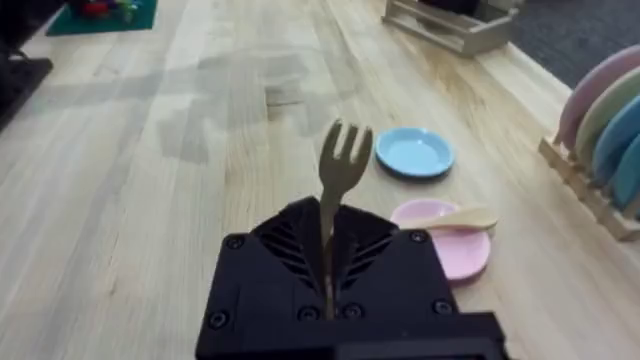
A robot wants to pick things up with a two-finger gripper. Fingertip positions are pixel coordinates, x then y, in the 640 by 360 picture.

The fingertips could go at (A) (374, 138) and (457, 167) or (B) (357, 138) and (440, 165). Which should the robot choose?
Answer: A

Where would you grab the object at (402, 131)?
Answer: [[369, 146], [457, 166]]

